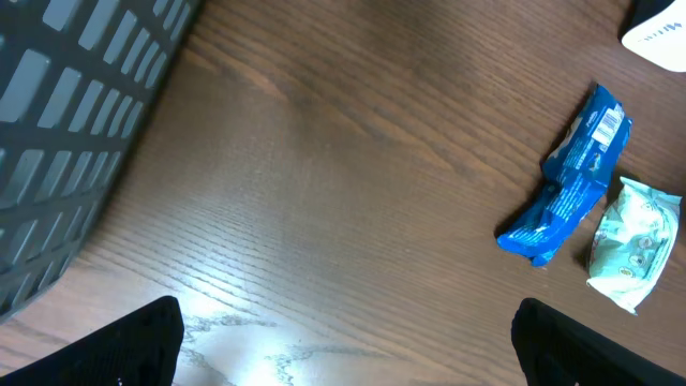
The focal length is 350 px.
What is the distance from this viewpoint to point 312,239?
0.986ft

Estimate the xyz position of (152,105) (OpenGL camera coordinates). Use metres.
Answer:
(-0.150, 0.069, -0.270)

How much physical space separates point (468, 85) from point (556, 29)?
0.354 feet

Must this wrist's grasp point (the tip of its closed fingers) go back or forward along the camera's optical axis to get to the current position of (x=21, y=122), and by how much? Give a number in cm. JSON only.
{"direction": "forward", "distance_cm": 4.7}

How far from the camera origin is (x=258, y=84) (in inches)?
11.17

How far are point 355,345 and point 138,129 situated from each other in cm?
25.7

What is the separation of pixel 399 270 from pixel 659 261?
0.240m

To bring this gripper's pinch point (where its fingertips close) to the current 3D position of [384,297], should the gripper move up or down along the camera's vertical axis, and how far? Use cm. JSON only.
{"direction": "down", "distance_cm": 6.0}

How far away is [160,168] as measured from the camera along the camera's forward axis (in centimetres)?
27.5

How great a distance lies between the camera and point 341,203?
0.994 ft

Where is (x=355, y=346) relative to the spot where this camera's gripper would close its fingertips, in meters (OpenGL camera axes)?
(0.011, -0.105, -0.219)

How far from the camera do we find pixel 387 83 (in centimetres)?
30.3

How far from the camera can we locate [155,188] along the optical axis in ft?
0.903

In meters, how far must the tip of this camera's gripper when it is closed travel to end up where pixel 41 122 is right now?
0.160

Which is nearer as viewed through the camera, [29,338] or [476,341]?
[29,338]

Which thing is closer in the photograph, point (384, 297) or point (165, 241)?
point (165, 241)

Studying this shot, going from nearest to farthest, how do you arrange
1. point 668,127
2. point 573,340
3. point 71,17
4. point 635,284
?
point 573,340, point 71,17, point 635,284, point 668,127

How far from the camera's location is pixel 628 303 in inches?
13.09

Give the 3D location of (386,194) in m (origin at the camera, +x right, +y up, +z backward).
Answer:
(0.037, -0.001, -0.310)

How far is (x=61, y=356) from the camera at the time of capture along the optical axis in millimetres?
63

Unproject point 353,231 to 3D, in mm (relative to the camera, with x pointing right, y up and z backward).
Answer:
(7, -33, -306)

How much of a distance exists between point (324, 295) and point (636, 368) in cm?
26.2

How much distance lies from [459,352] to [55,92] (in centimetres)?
35.9

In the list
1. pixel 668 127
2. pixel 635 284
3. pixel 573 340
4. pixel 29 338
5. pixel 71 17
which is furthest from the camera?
pixel 668 127

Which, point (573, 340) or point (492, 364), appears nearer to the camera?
point (573, 340)

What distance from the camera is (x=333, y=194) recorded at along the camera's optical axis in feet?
0.988

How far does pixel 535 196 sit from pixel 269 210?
25.3 centimetres
